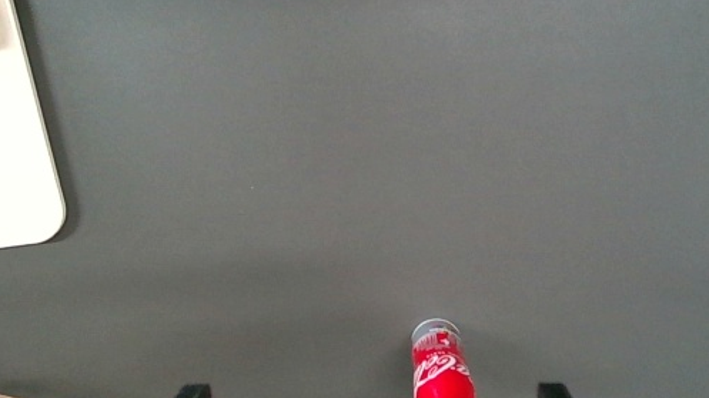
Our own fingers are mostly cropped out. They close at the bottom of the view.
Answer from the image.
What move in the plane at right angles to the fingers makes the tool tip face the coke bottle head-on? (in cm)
Right by 3.9 cm, down by 13.6 cm
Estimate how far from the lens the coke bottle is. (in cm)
43.9 cm
